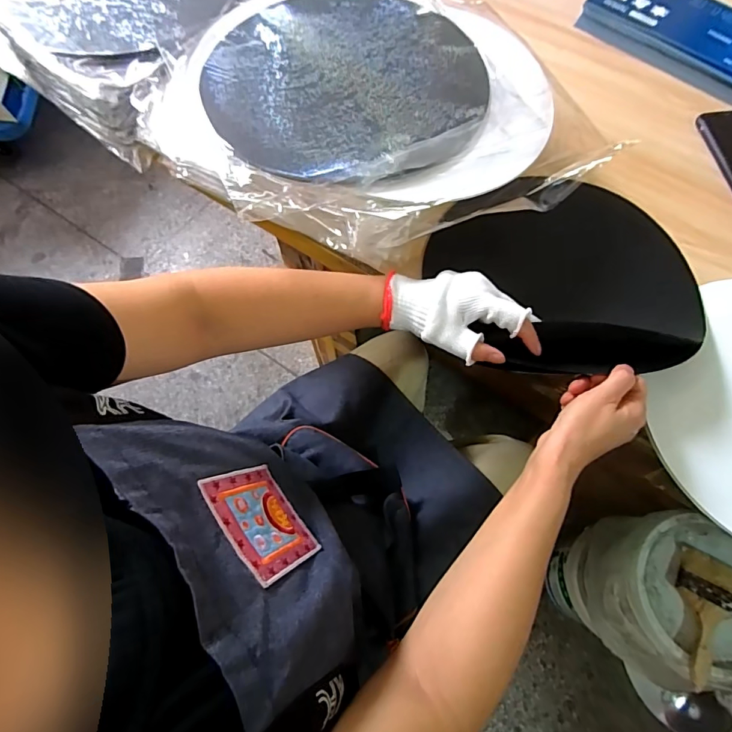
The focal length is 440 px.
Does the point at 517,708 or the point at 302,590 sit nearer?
the point at 302,590

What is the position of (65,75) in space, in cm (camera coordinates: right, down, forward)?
(-32.7, -31.6, 51.8)

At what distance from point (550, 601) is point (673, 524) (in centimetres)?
48.5

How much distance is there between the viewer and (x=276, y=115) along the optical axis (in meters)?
0.47

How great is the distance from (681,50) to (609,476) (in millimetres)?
743

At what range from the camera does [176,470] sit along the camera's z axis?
284mm

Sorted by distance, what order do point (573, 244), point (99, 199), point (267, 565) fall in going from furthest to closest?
point (99, 199)
point (573, 244)
point (267, 565)

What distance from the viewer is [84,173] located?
5.618ft

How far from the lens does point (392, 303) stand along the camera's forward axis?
16.93 inches

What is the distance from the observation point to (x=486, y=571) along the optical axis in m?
0.33

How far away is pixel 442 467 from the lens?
0.60 metres

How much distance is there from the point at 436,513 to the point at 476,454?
0.12m

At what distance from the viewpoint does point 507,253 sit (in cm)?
55.0

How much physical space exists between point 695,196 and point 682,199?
1.9cm

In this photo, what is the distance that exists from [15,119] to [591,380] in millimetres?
1874

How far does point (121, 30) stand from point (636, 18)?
68.1cm

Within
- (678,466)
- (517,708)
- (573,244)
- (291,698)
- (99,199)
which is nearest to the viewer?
(291,698)

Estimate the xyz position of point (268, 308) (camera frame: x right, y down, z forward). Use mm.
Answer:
(-90, -52, 419)

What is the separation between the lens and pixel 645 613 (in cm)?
65.4

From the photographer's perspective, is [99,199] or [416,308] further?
[99,199]

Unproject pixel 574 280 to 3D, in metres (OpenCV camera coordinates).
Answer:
(0.259, -0.104, 0.532)

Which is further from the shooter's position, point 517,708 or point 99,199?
point 99,199

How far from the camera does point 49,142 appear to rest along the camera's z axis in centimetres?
165.1
